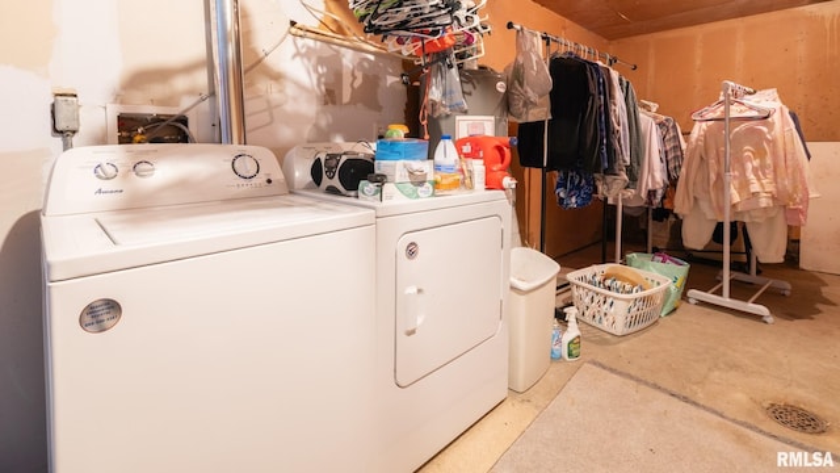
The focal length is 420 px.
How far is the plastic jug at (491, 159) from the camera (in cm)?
169.5
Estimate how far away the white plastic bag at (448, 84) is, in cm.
194.9
